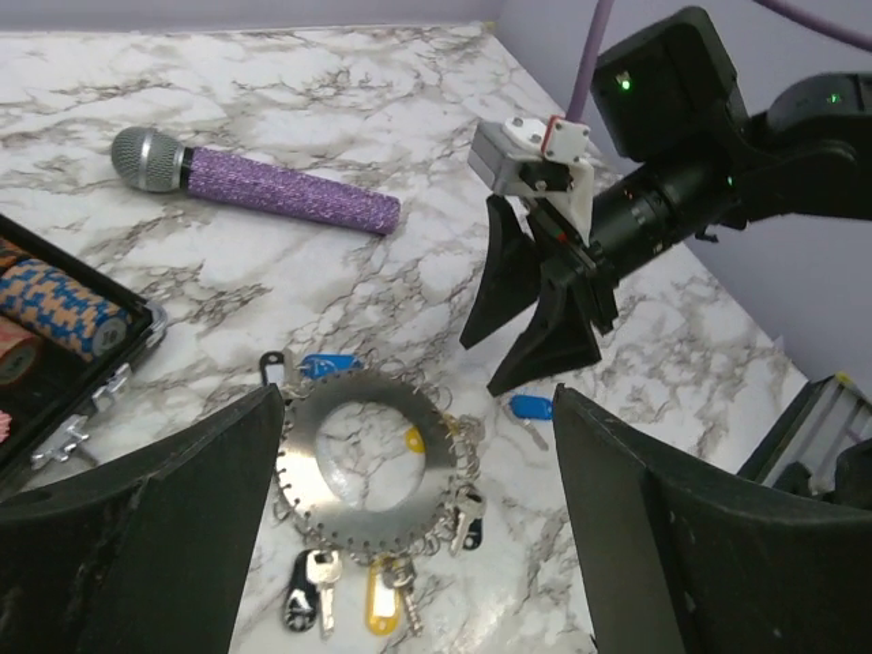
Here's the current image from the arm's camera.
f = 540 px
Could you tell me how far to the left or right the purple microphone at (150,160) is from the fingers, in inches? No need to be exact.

Left by 9 in

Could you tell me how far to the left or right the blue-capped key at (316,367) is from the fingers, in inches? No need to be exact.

Left by 4 in

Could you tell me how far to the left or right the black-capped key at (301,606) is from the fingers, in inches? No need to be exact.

Left by 3 in

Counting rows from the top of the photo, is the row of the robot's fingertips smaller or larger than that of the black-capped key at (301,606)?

Smaller

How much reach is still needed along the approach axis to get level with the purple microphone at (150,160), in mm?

289 mm

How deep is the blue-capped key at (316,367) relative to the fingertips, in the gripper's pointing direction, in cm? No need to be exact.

17 cm

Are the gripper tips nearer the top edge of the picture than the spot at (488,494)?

Yes

